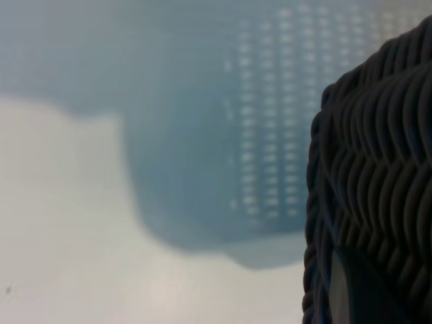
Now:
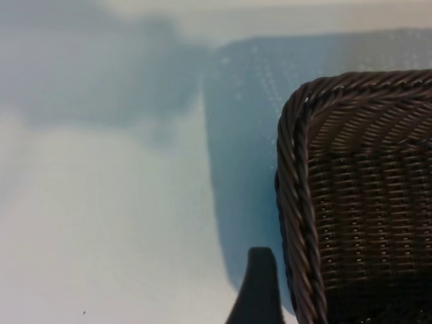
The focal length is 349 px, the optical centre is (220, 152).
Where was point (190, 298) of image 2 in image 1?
[172, 272]
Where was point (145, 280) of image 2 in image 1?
[117, 247]
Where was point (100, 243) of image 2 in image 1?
[59, 193]
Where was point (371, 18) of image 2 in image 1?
out of view
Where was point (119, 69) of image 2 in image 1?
out of view
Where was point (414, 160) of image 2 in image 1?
out of view
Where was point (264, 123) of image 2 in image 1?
[295, 62]
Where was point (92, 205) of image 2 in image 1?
[50, 139]
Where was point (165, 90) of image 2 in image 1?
out of view
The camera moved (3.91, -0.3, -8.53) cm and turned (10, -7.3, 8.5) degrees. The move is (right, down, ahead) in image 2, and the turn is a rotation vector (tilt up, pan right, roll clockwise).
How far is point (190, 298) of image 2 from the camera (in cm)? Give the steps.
Same point in image 1: (172, 272)
Lens distortion: small
Without the rotation = (172, 272) rotated by (-10, 7.3, -8.5) degrees = (239, 347)
Parallax in x = 239 - 190 = 49 px
Pixels from centre = 239 - 220 = 19 px
Depth = (focal length * move right - pixels from centre * move ahead) / parallax = (349 * 3.91 - 19 * (-8.53)) / 49 = (1364.59 - (-162.07)) / 49 = 1526.66 / 49 = 31.2 cm
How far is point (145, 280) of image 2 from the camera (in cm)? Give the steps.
Same point in image 1: (117, 247)
Lens distortion: small
Without the rotation = (117, 247) rotated by (-10, 7.3, -8.5) degrees = (179, 324)
Parallax in y = 324 - 280 = 44 px
Pixels from centre = 324 - 152 = 172 px
Depth = (focal length * move down - pixels from centre * move ahead) / parallax = (349 * (-0.3) - 172 * (-8.53)) / 44 = (-104.7 - (-1467.16)) / 44 = 1362.46 / 44 = 31.0 cm
